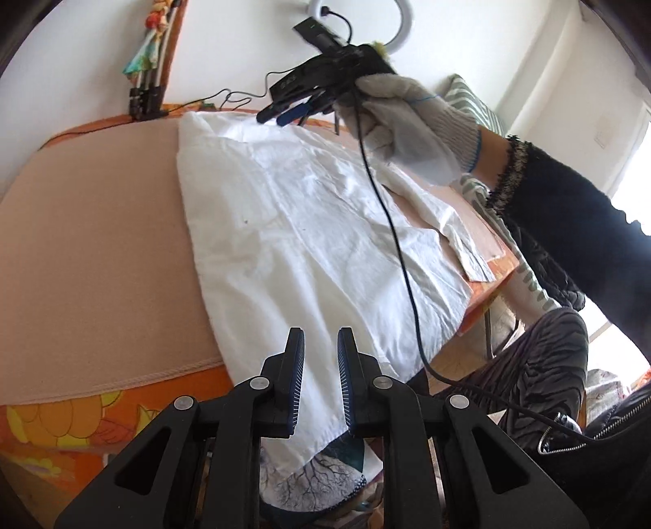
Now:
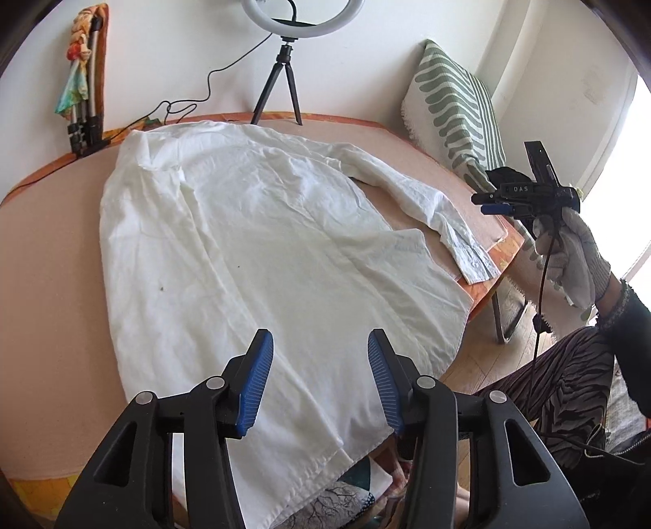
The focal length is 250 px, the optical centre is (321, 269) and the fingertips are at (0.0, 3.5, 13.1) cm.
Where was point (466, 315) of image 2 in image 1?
[467, 302]
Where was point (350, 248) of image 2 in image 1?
[384, 234]
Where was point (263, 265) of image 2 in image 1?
[322, 232]
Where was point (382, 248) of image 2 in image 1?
[408, 238]
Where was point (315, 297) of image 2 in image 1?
[361, 261]
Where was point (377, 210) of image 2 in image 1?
[402, 213]
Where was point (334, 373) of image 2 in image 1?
[378, 312]
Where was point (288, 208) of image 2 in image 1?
[337, 198]
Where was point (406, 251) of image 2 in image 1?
[425, 244]
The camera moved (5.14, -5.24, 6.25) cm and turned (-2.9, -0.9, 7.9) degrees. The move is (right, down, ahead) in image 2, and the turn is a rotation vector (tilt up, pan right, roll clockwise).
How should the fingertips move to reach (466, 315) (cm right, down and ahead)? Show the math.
Match in image 1: (467, 302)
Lens distortion: too large to triangulate
Depth ≈ 25.1 cm
Right of the camera ≈ 16.8 cm
Down from the camera ≈ 5.4 cm
Offset = (right, down, depth) − fingertips = (16.8, 5.4, 25.1) − (0.0, 3.5, 13.1) = (16.8, 1.9, 12.0) cm
Would closing now pinch that exact spot? no
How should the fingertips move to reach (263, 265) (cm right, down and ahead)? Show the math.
Match in image 1: (322, 232)
Lens distortion: small
Without the rotation = (322, 232) rotated by (2.9, 0.9, -7.9) degrees = (320, 219)
Disparity in x = 320 − 263 = 57 px
Pixels from centre = 320 − 321 = -1 px
Depth = (focal length × move right − pixels from centre × move ahead) / disparity = (250 × 5.14 − (-1) × 6.25) / 57 = (1285 − (-6.25)) / 57 = 1291.25 / 57 = 22.7 cm
Right of the camera ≈ -5.4 cm
Down from the camera ≈ -0.4 cm
Offset = (right, down, depth) − fingertips = (-5.4, -0.4, 22.7) − (0.0, 3.5, 13.1) = (-5.4, -3.9, 9.6) cm
Would closing now pinch that exact spot? no
